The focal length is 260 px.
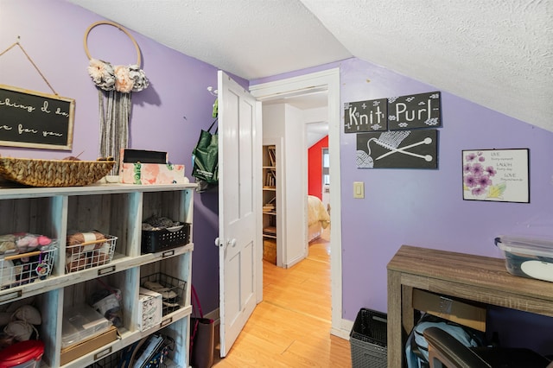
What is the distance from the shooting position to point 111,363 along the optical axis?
1.51m

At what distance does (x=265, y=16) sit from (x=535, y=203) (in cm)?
187

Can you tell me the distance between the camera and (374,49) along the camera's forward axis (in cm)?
152

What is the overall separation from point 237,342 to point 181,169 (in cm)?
139

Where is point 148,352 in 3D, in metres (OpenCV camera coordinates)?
(-0.71, 0.93, 1.44)

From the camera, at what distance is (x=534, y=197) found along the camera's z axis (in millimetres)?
1487

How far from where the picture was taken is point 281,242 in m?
3.59

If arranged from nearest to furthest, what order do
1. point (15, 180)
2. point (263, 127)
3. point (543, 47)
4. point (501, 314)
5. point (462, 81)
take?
point (543, 47)
point (15, 180)
point (462, 81)
point (501, 314)
point (263, 127)

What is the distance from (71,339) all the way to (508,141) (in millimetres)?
2479

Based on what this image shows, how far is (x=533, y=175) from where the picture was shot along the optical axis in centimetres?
149

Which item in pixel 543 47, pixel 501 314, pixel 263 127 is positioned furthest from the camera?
pixel 263 127

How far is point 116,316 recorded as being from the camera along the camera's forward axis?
1341 millimetres

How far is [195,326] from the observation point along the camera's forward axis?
1.71 metres

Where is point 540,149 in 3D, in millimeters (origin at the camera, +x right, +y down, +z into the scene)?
(1495, -193, 1474)

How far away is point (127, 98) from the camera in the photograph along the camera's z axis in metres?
1.59

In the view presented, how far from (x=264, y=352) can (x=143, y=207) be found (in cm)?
133

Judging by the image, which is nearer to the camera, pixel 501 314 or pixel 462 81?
pixel 462 81

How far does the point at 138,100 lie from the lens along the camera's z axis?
1671mm

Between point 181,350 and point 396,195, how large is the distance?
1750 millimetres

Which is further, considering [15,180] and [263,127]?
[263,127]

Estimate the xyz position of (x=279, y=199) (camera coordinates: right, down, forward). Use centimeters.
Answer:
(4, 22, 364)

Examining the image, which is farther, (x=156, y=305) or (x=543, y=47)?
(x=156, y=305)

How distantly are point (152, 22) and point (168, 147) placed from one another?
0.77 meters
